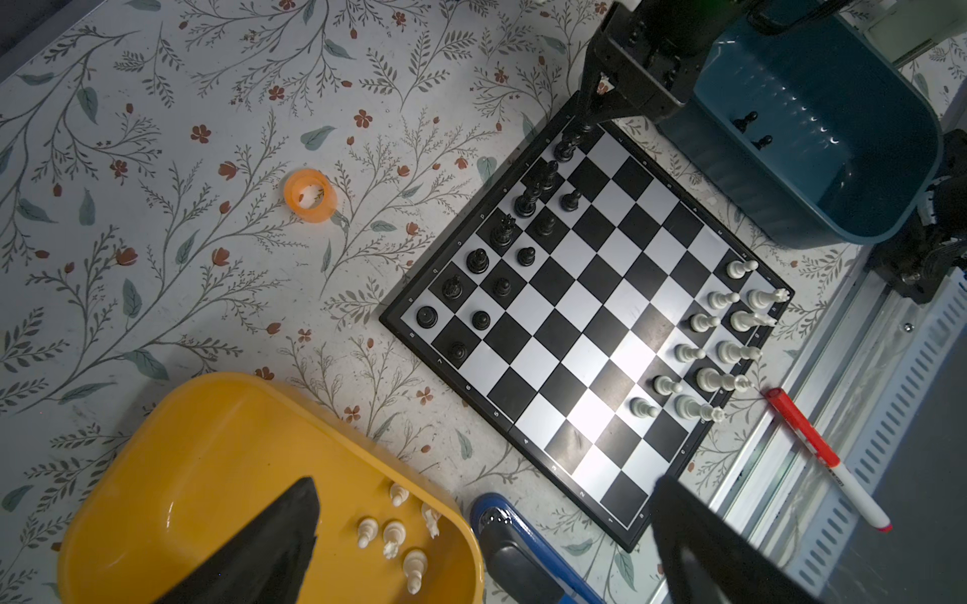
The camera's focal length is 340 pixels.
Across the image, toward the yellow tray near (233,437), which way does the white rook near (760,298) need to go? Left or right?
A) left
B) right
Answer: A)
I'm trying to figure out which is farther from the gripper's fingertips, the board near (575,345) or the white chessman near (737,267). Which is it?
A) the board
B) the white chessman
Answer: B)
Up or down: where is the board near (575,345) in the image relative to the yellow tray near (233,437)?
A) up
B) down
Answer: A)
To be placed on the yellow tray near (233,437), does the white rook have to go down or up in the frame?
A) down
B) up
Answer: A)
